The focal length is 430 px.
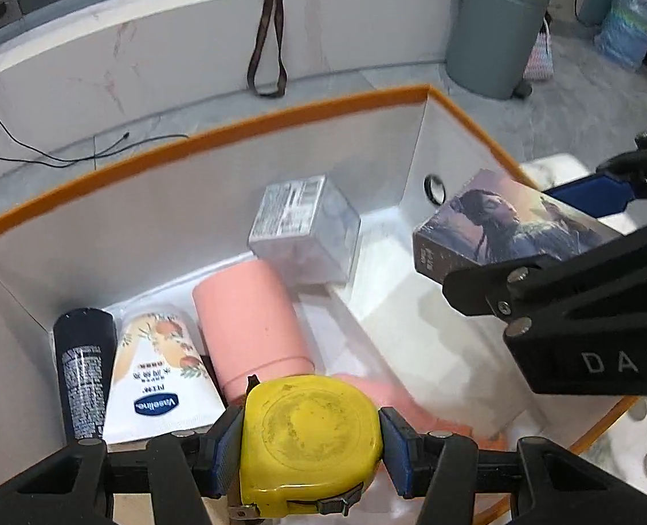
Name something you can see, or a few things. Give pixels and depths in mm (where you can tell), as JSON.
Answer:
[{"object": "black tube", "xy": [83, 367], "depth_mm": 205}, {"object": "pink cup", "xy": [250, 326], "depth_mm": 204}, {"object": "clear plastic case", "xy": [305, 227]}, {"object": "Vaseline tube", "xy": [156, 372], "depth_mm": 182}, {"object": "yellow tape measure", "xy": [312, 440], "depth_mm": 115}, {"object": "orange-rimmed white box", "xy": [204, 194], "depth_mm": 216}]

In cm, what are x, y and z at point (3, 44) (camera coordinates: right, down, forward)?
(-86.5, -64.0, 81.7)

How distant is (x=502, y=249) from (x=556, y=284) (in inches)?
2.02

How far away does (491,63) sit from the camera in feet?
3.591

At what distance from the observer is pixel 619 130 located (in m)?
1.190

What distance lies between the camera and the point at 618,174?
0.146 m

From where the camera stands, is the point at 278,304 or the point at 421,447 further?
the point at 278,304

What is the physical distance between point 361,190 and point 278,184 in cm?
6.4

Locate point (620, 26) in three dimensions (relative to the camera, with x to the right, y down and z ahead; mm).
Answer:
(1428, -1206, 1462)

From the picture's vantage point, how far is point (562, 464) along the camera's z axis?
7.6 cm

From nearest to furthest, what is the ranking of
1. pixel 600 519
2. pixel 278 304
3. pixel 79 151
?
pixel 600 519
pixel 278 304
pixel 79 151

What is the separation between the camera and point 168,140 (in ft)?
3.236

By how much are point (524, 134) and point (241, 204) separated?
109.5cm

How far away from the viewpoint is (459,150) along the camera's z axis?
9.46 inches

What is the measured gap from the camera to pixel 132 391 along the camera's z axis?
0.558 ft

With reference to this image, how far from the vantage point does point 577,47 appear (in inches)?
63.48

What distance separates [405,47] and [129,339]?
1.271 meters

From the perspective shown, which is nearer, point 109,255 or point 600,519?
point 600,519
